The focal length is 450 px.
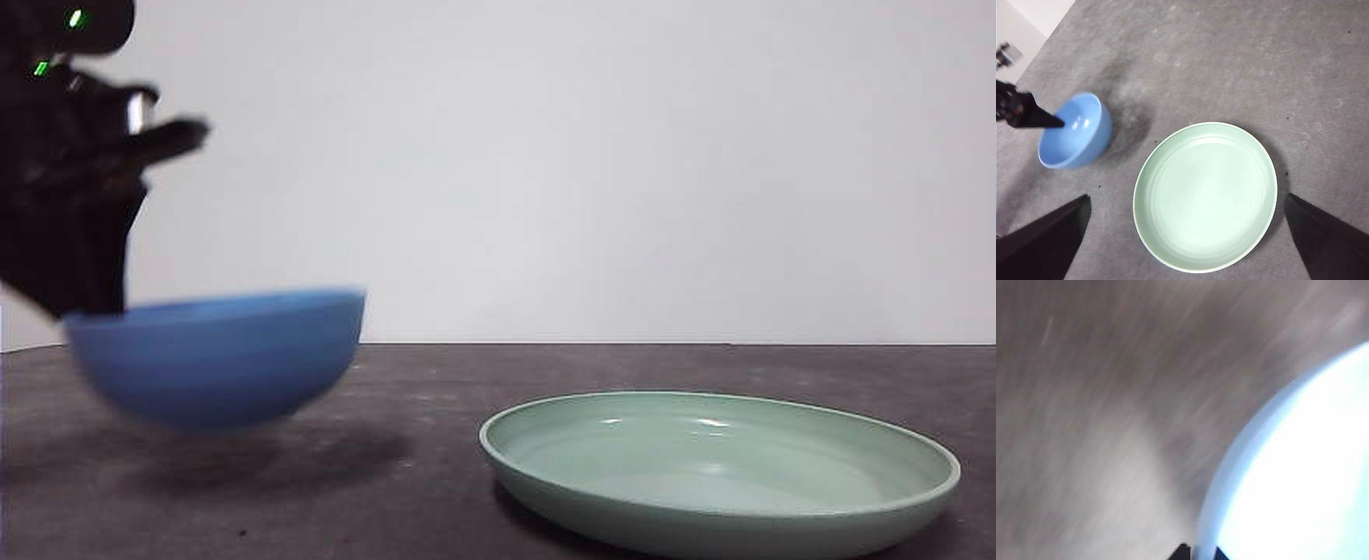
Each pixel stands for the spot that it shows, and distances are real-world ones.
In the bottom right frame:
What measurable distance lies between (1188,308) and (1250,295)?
0.084ft

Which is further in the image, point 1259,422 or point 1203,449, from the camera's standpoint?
point 1203,449

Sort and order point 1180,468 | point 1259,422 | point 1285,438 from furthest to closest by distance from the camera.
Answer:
point 1180,468 > point 1285,438 > point 1259,422

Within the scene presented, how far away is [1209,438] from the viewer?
0.181m

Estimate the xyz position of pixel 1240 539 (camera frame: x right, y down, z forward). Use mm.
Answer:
(20, 42, 155)

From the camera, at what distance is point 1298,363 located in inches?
7.36

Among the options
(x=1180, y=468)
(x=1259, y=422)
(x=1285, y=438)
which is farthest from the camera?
(x=1180, y=468)

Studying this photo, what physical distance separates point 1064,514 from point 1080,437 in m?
0.030

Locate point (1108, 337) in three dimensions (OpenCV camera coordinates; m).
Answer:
(-0.027, -0.029, 0.166)

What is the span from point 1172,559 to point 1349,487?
0.091 metres

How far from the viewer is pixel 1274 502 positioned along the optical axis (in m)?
0.163

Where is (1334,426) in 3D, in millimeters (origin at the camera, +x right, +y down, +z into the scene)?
(56, 2, 163)

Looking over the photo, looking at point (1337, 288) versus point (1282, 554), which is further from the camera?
point (1337, 288)

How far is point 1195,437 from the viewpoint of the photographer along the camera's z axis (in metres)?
0.179

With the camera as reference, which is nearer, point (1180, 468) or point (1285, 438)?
point (1285, 438)

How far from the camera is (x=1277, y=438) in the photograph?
0.156m

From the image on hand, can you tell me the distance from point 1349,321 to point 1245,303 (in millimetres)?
47

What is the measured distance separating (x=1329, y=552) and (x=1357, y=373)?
7.2 cm

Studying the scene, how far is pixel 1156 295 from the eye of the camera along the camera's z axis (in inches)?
6.65

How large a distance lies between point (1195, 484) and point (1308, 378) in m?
0.081

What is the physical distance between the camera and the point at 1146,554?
178 mm

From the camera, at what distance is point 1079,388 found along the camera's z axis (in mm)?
166

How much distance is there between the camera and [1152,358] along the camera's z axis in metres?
0.171
